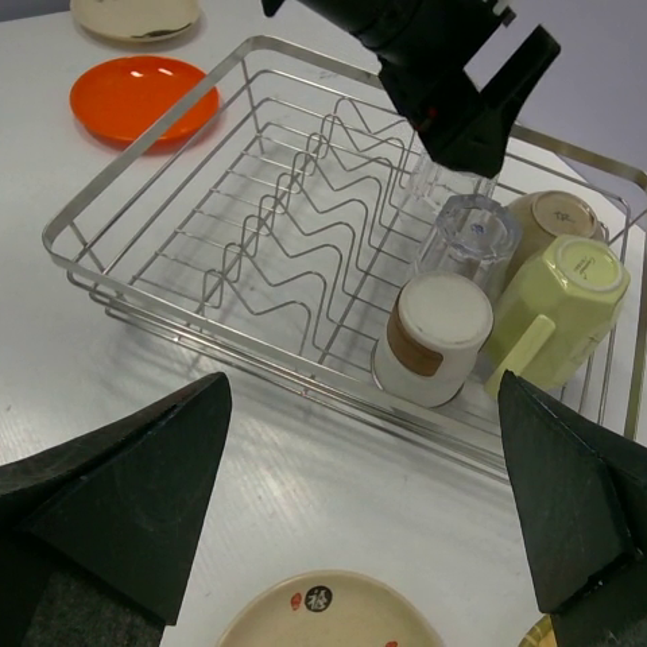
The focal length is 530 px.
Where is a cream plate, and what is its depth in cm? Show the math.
Position in the image: (132, 20)
Edges: (77, 20), (196, 20)
Size in the image = 196 - 77 = 119 px
True size ≈ 13.8 cm
Depth = focal length × true size / size in the image = 530 × 13.8 / 119 = 61.5 cm
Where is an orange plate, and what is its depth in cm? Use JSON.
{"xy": [120, 97], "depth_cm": 57.9}
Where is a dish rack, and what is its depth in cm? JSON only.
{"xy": [258, 248], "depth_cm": 49.5}
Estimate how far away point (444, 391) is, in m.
0.389
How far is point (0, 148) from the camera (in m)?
0.521
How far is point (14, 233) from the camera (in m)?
0.469
